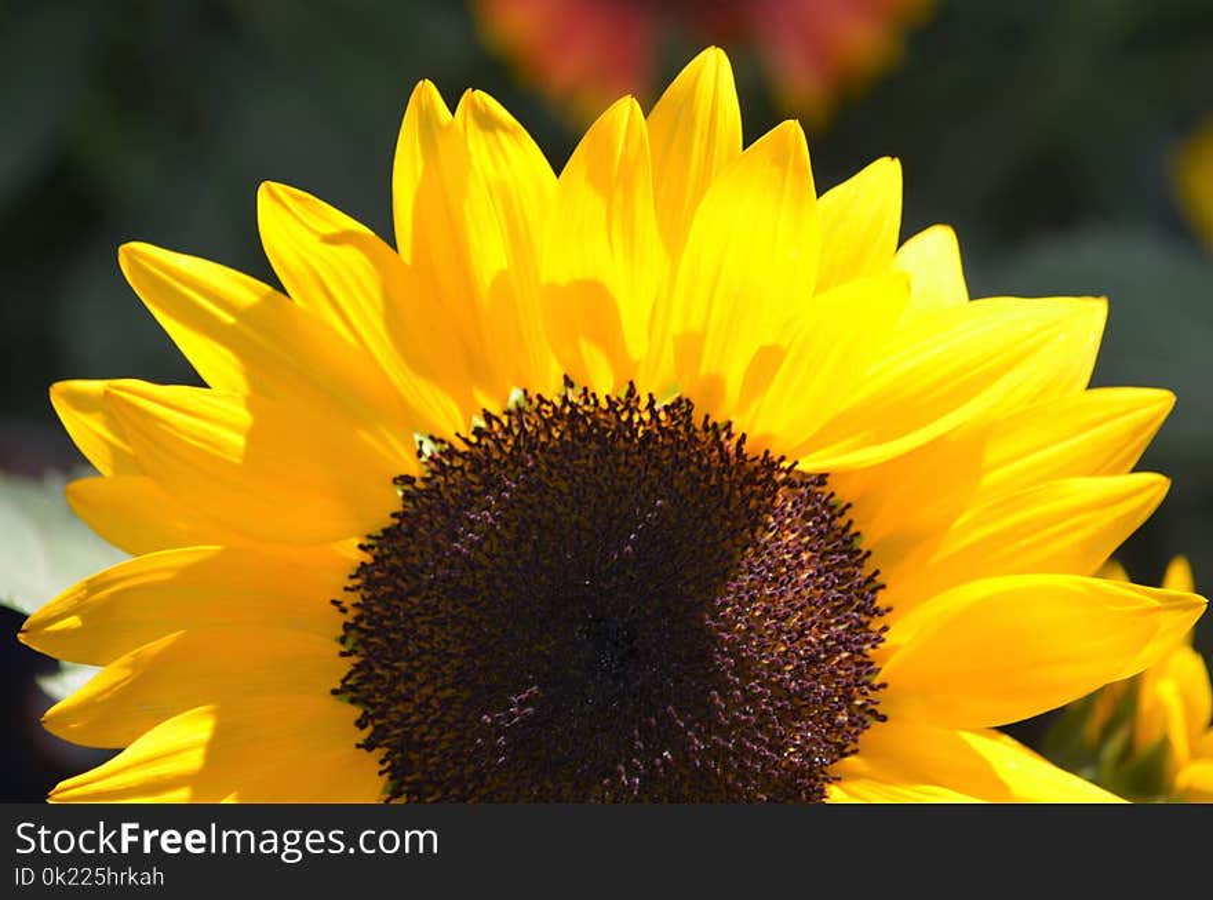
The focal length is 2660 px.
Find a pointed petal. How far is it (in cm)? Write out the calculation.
Location: (240, 758)
Edge pixels: (53, 791), (372, 755)
Size in the image = √((372 − 53)² + (791 − 755)²) = 321 px
Actual size ≈ 4.1 cm
Depth = focal length × actual size ÷ size in the image = 2660 × 4.1 ÷ 321 = 34.0 cm
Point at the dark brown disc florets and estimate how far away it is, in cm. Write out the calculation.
Location: (612, 614)
Edge pixels: (339, 605), (877, 614)
Size in the image = √((877 − 339)² + (614 − 605)²) = 538 px
Actual size ≈ 6.7 cm
Depth = focal length × actual size ÷ size in the image = 2660 × 6.7 ÷ 538 = 33.1 cm
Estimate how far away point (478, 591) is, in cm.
33.0
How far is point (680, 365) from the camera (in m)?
0.336
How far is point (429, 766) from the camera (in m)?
0.330
